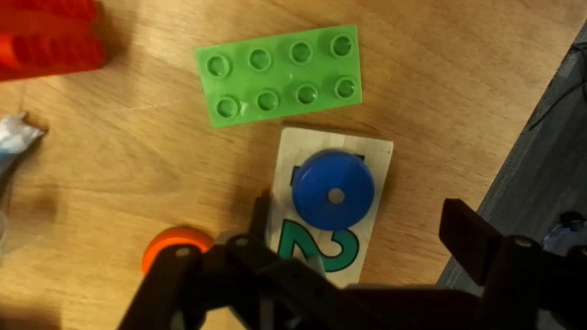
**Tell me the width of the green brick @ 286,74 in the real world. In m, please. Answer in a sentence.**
For the green brick @ 286,74, the width is 0.032 m.

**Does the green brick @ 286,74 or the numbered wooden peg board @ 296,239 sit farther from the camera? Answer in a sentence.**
Comparing how far the green brick @ 286,74 and the numbered wooden peg board @ 296,239 are from the camera, the farther is the numbered wooden peg board.

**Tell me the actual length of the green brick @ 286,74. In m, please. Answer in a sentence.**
Taking its longest dimension, the green brick @ 286,74 measures about 0.063 m.

